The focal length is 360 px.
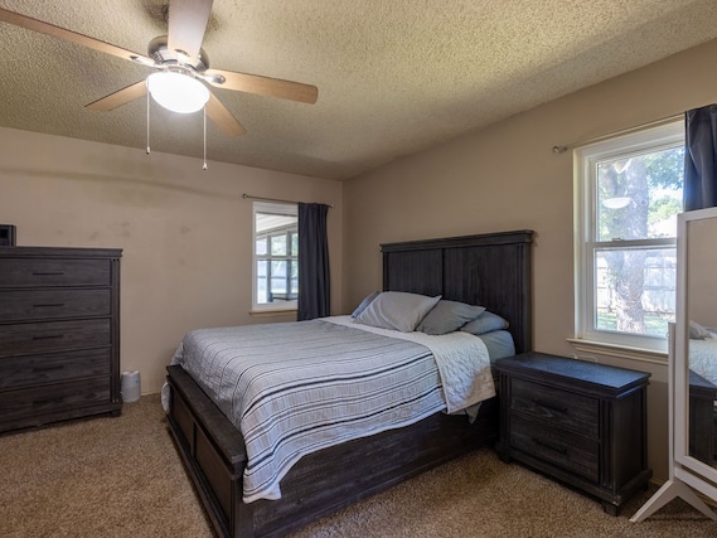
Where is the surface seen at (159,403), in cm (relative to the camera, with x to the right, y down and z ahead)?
(-185, 125, 329)

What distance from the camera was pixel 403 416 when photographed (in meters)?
2.05

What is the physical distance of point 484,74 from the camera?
2.30 meters

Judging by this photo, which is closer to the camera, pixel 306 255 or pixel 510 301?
pixel 510 301

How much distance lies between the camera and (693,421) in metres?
1.80

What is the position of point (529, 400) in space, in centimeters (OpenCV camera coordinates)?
(104, 80, 227)

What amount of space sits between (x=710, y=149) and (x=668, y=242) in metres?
0.54

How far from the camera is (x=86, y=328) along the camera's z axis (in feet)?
9.41

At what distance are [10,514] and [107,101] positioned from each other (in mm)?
2208

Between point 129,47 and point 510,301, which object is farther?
point 510,301

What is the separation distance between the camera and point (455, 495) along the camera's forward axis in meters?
2.04

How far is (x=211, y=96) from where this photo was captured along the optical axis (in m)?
1.80

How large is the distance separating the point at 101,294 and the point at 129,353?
2.70ft

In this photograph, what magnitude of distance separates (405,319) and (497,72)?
71.1 inches

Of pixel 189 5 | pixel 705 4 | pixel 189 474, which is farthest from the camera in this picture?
pixel 189 474

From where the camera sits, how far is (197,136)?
322 cm

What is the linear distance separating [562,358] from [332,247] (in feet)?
9.86

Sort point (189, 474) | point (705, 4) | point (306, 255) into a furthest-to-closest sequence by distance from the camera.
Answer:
point (306, 255) > point (189, 474) > point (705, 4)

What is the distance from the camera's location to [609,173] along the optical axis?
249 cm

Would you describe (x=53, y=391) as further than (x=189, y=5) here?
Yes

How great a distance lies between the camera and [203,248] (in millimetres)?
3868

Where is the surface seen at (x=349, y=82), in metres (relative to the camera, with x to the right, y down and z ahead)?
(-0.06, -1.21, 2.35)

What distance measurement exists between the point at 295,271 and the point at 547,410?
3.11 metres
